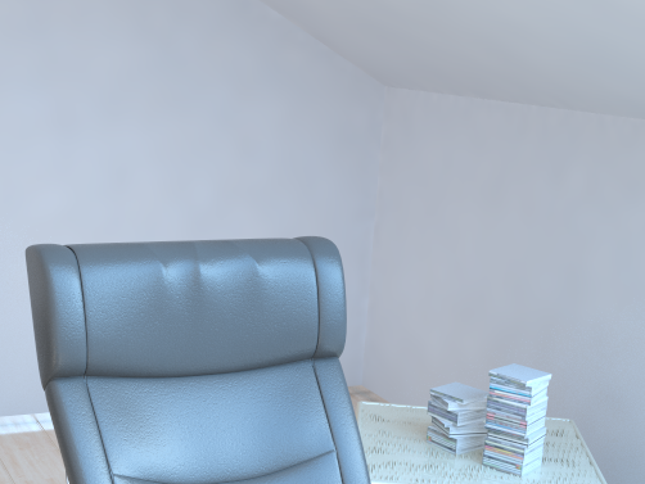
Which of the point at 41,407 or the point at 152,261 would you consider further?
the point at 41,407

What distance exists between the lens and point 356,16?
4.50 m

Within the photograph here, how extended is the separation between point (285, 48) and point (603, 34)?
2.05 m

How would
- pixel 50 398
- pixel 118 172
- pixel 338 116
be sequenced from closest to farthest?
1. pixel 50 398
2. pixel 118 172
3. pixel 338 116

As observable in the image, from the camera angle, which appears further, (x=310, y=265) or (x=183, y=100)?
(x=183, y=100)

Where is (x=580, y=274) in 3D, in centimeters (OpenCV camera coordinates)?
(93, 12, 422)

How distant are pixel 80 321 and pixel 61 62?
2527 millimetres

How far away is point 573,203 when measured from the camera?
13.9 ft

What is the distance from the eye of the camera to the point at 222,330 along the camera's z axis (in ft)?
8.51

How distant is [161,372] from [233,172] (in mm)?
2675

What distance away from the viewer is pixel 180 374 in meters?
2.57

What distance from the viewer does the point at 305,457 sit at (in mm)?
2568

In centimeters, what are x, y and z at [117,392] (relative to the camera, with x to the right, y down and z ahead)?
(-45, 33, 247)

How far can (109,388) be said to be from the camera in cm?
247

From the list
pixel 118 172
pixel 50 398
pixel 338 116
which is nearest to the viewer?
pixel 50 398

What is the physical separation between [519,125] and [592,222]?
1.86ft

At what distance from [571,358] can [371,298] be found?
1476mm

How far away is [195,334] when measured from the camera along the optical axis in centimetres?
256

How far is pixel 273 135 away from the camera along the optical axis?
17.1 feet

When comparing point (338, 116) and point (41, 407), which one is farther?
point (338, 116)

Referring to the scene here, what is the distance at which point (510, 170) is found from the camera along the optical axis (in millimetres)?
4578

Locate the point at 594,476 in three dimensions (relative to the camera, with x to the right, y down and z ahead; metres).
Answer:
(0.80, 0.70, 3.39)

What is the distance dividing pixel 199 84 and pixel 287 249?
2.45 metres
